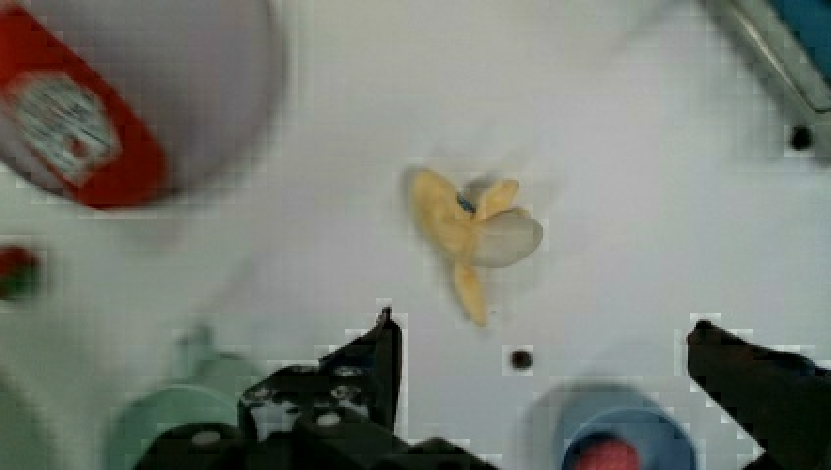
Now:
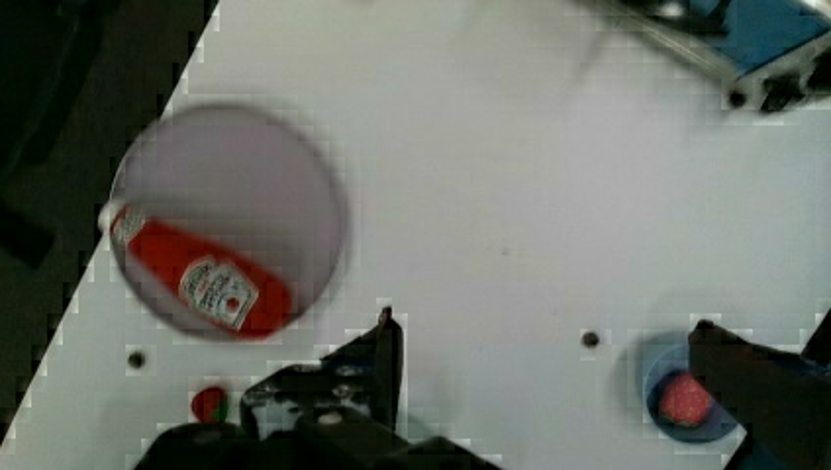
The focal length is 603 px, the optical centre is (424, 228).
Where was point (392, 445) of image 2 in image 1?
on the gripper
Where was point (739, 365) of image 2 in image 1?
on the gripper
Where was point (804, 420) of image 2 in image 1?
on the gripper
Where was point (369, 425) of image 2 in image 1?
on the gripper
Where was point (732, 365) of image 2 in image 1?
on the gripper
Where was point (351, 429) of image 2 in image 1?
on the gripper
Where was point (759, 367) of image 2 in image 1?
on the gripper
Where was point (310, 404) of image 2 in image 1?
on the gripper
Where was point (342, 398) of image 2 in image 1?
on the gripper
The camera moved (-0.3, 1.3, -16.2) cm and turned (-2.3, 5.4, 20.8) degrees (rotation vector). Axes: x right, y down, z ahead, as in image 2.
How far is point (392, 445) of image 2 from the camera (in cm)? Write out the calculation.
Match in image 1: it moves with the camera, so can't triangulate
Depth ≈ 9.3 cm
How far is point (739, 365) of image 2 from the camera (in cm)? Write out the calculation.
Match in image 1: it moves with the camera, so can't triangulate
Depth ≈ 14.7 cm
